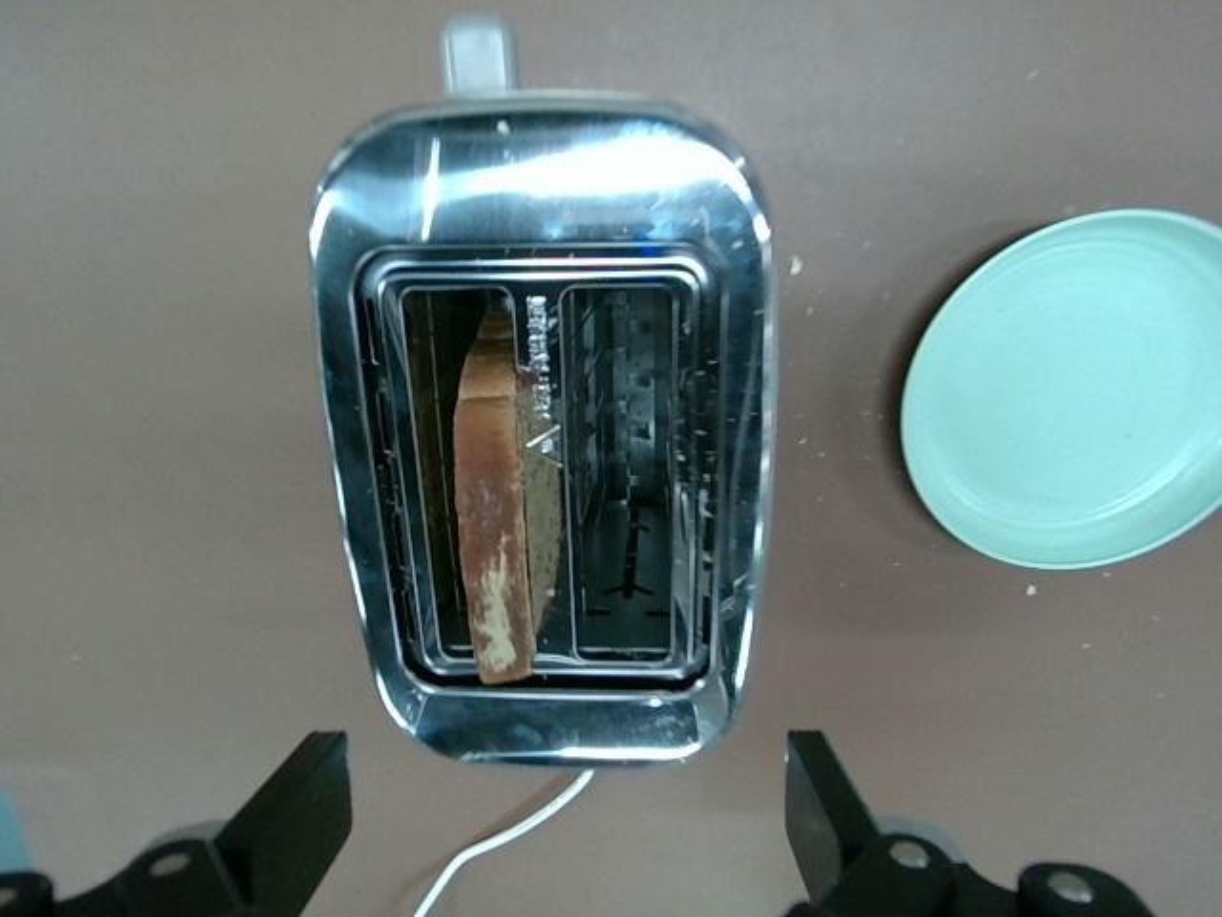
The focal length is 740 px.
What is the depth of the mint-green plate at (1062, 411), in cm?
42.2
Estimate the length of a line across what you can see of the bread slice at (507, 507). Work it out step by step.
Actual span ~ 12.6 cm
Edge pixels: (497, 311), (516, 678)
Apparent span = sqrt((516 - 497)**2 + (678 - 311)**2) = 367 px
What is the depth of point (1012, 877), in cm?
54.5
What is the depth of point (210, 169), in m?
0.40
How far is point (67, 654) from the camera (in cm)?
52.0
